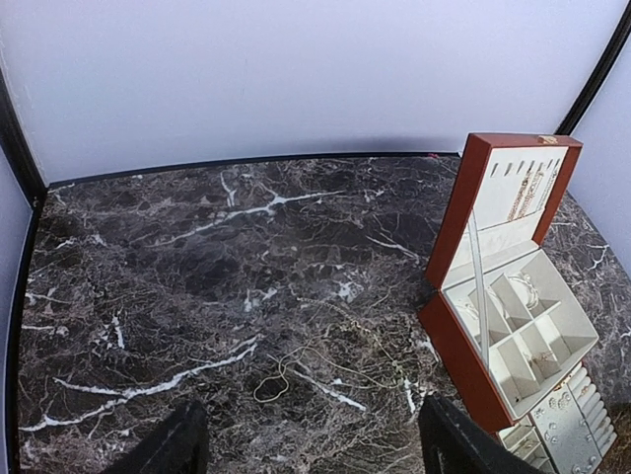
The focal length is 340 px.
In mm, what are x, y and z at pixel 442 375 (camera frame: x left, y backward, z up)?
(-156, -349, -159)

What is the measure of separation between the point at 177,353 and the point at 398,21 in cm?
52.0

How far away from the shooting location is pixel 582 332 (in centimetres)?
36.4

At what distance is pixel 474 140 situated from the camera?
0.265 meters

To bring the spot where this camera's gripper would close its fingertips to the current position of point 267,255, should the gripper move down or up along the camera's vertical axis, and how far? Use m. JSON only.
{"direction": "up", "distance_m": 0.033}

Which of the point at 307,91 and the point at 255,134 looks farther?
the point at 255,134

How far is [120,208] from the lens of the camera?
1.363 feet

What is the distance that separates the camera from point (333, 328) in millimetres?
367

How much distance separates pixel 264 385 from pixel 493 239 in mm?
313

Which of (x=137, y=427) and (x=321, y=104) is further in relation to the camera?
(x=321, y=104)

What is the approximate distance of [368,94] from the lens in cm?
50.8

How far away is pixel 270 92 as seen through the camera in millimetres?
459

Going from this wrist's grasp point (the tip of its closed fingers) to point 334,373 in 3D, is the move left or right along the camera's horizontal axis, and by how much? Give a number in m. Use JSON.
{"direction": "right", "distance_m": 0.026}

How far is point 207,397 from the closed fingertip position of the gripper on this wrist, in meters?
0.248

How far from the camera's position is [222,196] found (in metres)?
0.460

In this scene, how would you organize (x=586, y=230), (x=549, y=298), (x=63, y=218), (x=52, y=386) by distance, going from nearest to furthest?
(x=52, y=386), (x=63, y=218), (x=549, y=298), (x=586, y=230)

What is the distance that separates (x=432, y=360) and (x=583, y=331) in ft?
0.827

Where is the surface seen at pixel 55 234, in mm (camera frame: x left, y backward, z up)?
(339, -370, 5)

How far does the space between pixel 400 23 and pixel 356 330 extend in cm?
43.1

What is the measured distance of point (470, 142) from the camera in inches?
10.61

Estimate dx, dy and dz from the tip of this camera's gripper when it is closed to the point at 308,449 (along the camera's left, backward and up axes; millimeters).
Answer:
(2, -187, -147)

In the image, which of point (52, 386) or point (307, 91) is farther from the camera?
point (307, 91)

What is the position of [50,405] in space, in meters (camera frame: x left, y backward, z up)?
(0.261, -0.246, -0.170)

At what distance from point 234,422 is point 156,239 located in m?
0.239

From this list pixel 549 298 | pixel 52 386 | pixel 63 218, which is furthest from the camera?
pixel 549 298

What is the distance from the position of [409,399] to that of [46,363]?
39.5cm

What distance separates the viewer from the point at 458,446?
0.207 feet
